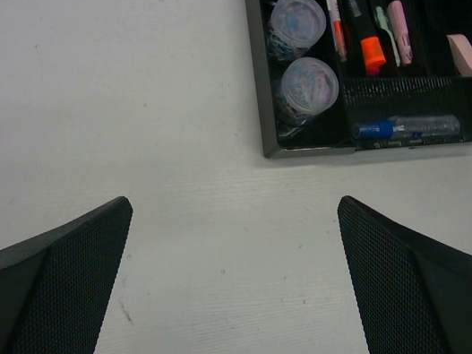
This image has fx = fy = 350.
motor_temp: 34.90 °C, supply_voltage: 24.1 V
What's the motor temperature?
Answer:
34.90 °C
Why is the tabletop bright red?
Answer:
It isn't red; it's pale grey-white.
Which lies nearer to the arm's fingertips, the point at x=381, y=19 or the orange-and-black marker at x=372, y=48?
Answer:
the orange-and-black marker
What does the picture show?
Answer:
A pale, scuffed tabletop with a black compartment tray of pens and small round containers at the top right, seen between two dark gripper fingers.
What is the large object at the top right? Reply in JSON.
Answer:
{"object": "black compartment tray"}
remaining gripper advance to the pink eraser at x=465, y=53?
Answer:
approx. 30.6 cm
